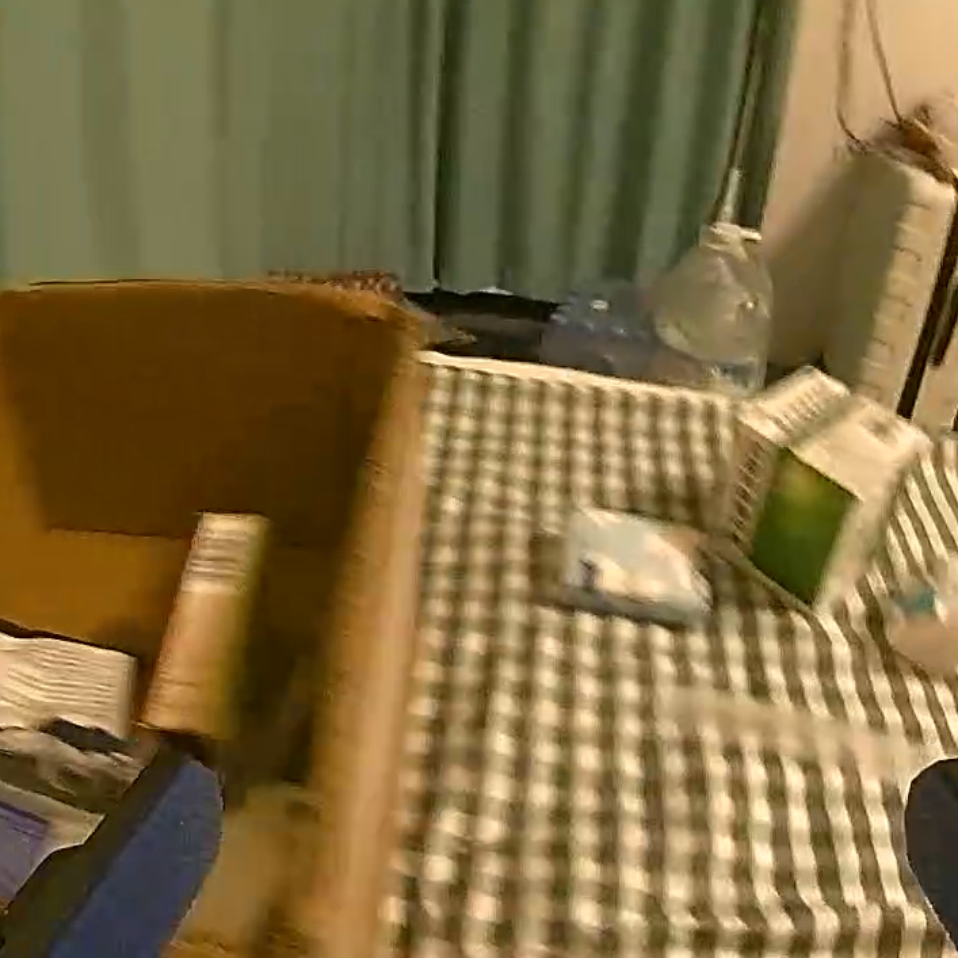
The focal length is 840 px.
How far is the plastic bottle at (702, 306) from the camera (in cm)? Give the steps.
Actual span ≈ 23.7 cm
Edges: (653, 306), (771, 306)
Span in pixels = 771 − 653 = 118 px
Distance from the camera = focal length × actual span ÷ span in pixels = 840 × 23.7 ÷ 118 = 168.7 cm
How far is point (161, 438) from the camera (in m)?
0.372
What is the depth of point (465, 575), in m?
0.426
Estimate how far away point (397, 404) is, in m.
0.284
